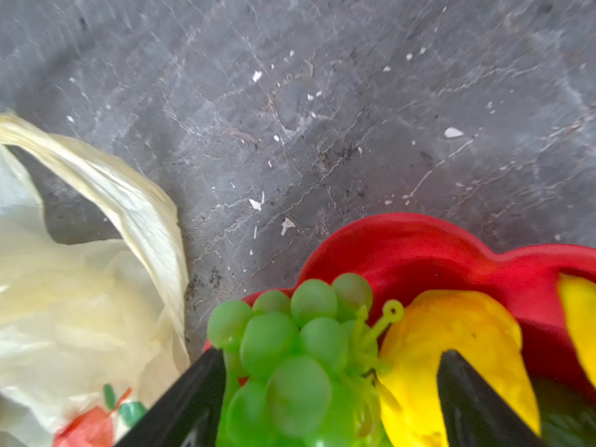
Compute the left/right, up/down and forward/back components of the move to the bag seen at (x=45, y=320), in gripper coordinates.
14.9 cm left, 4.1 cm down, 5.3 cm forward
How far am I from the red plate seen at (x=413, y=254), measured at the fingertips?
Approximately 6.8 cm
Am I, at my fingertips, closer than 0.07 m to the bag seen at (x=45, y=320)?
No
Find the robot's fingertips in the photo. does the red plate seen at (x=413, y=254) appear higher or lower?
Higher
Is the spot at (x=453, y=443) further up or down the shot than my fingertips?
Down
